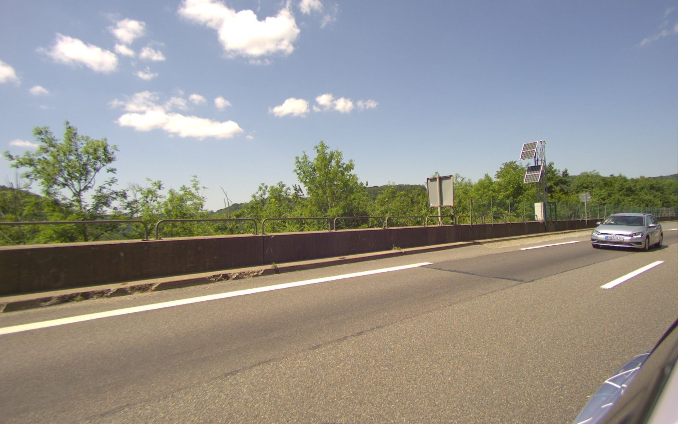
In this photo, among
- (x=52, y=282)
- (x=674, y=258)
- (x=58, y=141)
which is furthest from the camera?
(x=58, y=141)

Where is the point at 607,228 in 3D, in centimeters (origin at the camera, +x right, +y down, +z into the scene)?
(1095, 80, 1408)

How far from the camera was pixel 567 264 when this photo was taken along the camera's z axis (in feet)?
32.3

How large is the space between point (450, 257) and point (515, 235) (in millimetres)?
9551

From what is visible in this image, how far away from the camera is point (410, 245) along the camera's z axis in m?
12.8

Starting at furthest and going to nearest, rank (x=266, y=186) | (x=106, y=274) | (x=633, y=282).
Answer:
(x=266, y=186)
(x=633, y=282)
(x=106, y=274)

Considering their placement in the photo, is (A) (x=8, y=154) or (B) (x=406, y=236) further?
(A) (x=8, y=154)

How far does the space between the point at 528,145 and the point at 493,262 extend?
63.1ft

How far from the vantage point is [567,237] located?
18434 millimetres

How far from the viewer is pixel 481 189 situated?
31.9 m

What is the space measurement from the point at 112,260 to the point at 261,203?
2093 centimetres

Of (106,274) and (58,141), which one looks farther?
(58,141)

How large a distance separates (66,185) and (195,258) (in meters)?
13.5

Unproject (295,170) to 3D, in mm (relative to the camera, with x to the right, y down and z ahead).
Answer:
(-2019, -1855, 17868)

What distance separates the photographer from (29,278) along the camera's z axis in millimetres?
5720

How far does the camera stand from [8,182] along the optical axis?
13.3 m

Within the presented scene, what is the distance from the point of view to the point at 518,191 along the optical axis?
107 feet

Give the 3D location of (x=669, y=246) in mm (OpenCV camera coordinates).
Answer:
(14049, 1550, 14704)

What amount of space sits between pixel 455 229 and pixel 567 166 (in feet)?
152

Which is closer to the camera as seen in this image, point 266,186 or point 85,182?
point 85,182

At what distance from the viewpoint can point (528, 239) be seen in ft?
57.7

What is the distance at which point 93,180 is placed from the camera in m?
18.7

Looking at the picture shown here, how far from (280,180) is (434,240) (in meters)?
18.0
